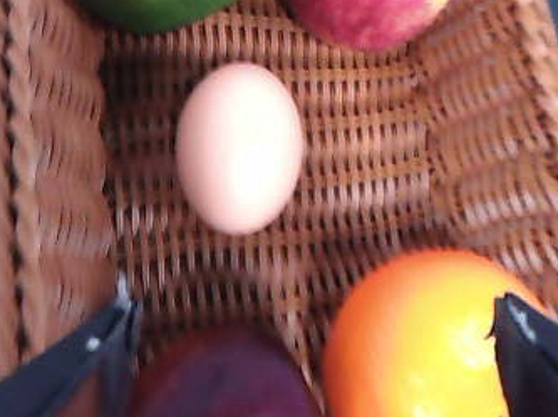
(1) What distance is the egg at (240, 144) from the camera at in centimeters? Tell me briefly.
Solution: Somewhere near 25.1 centimeters.
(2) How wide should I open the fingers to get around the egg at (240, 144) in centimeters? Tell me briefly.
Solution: 4.3 centimeters or so.
